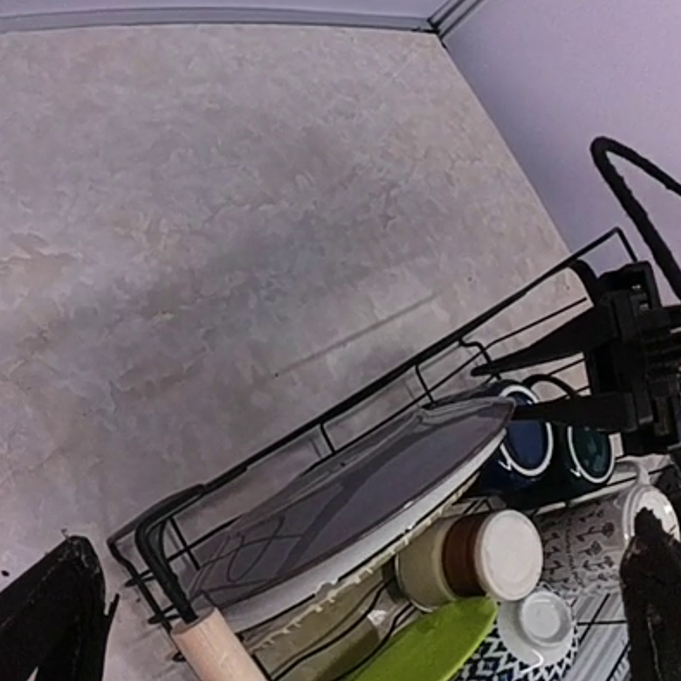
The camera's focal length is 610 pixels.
Q1. what's the forward distance to the lime-green plate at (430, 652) from the fingertips along the gripper's pointing direction
Answer in cm.
A1. 11.2 centimetres.

Q2. In the gripper's own coordinates, how far up or down is the lime-green plate from its approach axis (cm)?
A2. 24.3 centimetres down.

Q3. How far are the pincers' tips from the mug at (587, 537) (cm)?
A3. 40.9 centimetres.

Q4. Which way to the lime-green plate from the tool tip, left or right?
A4. Right.

